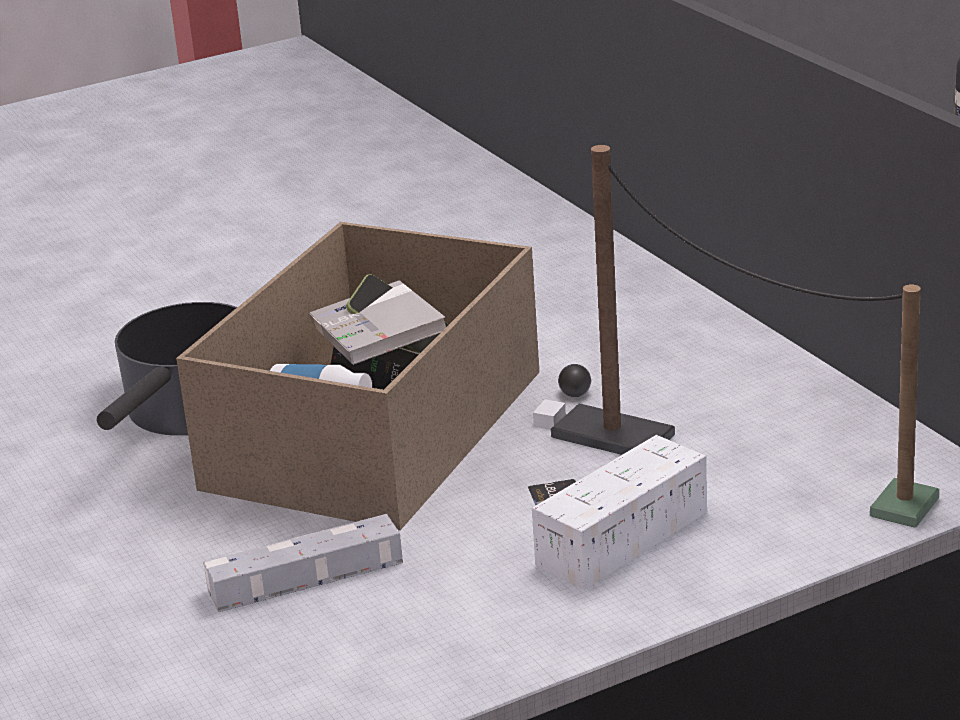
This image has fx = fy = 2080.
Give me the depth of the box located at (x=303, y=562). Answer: approx. 2.15 metres
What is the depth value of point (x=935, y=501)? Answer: approx. 2.23 metres
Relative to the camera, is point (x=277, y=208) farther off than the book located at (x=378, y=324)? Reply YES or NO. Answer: YES
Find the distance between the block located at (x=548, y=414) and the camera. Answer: approx. 2.42 metres
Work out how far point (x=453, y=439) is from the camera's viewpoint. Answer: approx. 2.35 metres
